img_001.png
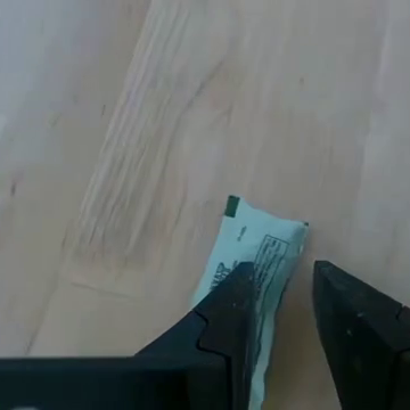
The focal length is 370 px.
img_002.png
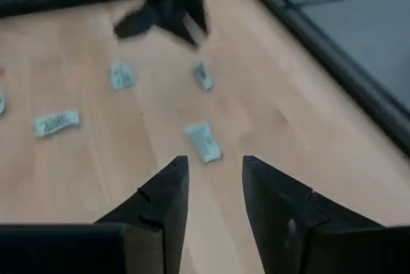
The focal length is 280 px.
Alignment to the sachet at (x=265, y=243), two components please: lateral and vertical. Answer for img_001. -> 0.5 centimeters left and 0.8 centimeters up to line up with the sachet at (x=265, y=243).
